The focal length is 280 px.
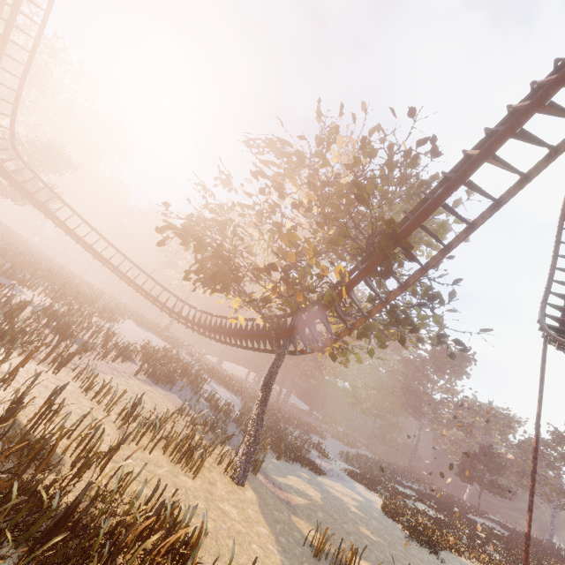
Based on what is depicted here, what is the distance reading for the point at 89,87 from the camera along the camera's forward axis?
5703 centimetres

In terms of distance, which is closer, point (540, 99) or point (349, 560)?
point (540, 99)

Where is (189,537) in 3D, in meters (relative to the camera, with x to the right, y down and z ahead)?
(-2.32, 6.34, 7.03)

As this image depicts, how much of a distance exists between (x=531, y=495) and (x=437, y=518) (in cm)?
2058

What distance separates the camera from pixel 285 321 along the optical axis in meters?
15.5

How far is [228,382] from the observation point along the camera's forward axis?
3725cm

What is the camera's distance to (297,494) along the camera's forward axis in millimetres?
16094

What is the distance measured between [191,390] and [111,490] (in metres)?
16.5

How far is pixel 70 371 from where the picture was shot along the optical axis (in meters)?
11.5

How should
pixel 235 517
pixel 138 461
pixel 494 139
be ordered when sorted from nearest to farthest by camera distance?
1. pixel 494 139
2. pixel 138 461
3. pixel 235 517

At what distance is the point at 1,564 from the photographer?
454cm

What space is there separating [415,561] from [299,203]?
61.6 feet

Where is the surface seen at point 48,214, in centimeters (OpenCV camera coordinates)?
(-1912, -558, 2305)

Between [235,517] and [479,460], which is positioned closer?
[235,517]

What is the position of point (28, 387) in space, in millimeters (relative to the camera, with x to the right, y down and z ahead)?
(-6482, 2694, 7215)

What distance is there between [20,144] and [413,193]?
125 feet

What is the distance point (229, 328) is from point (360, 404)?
7060 cm

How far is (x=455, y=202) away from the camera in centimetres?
1700

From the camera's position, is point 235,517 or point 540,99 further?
point 235,517

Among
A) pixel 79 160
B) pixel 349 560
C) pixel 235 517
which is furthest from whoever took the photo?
pixel 79 160

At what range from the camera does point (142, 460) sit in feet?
31.6

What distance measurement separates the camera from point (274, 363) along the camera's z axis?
14.9m

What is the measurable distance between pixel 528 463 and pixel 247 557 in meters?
66.8
